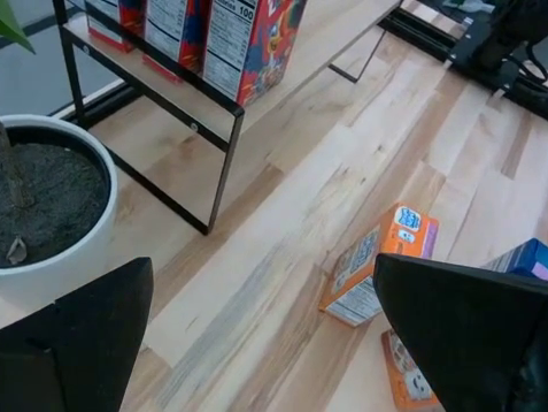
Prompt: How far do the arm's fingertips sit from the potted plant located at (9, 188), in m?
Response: The fingertips are 0.215 m from the potted plant located at (9, 188).

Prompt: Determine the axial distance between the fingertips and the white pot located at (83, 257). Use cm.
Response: Estimated 12.9 cm.

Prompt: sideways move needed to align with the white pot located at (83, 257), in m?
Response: That's 0.109 m left.

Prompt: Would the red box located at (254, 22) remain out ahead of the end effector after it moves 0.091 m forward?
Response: Yes

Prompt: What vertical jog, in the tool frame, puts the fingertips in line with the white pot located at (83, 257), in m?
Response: The up/down move of the end effector in its own frame that lines it up with the white pot located at (83, 257) is 0.062 m down.

